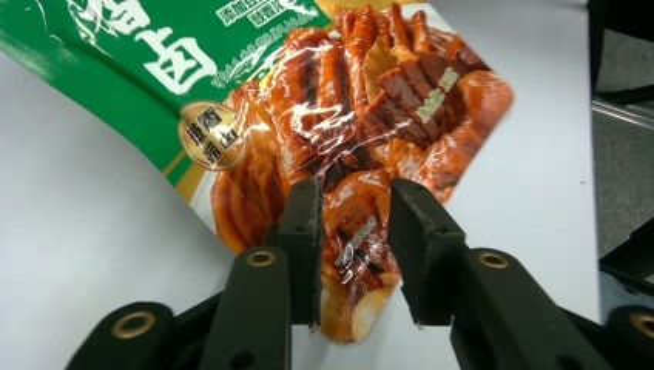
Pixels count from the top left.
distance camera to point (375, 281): 13.3cm
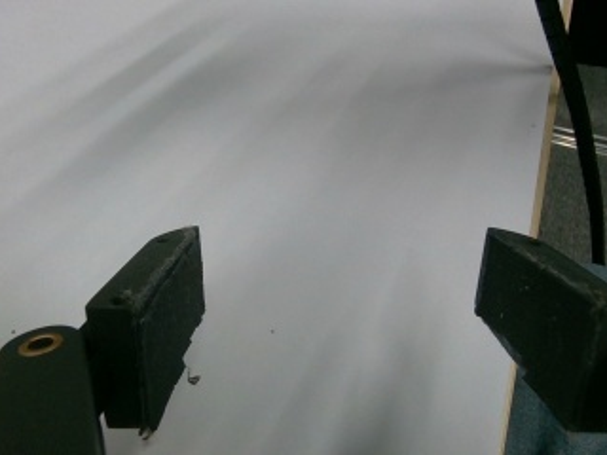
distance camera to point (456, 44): 28.8cm
